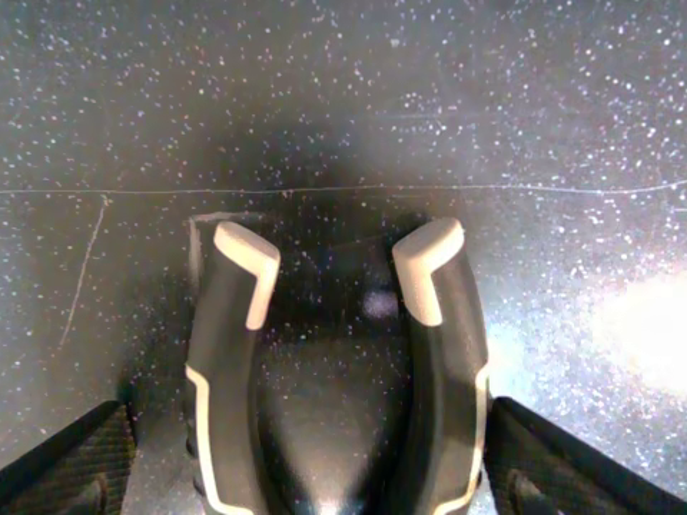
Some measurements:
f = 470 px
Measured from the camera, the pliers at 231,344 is 8 centimeters away.
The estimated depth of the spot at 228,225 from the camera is 9 centimeters.
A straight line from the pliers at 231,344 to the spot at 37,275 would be 4 centimeters long.
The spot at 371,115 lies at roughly 9 centimeters from the camera.
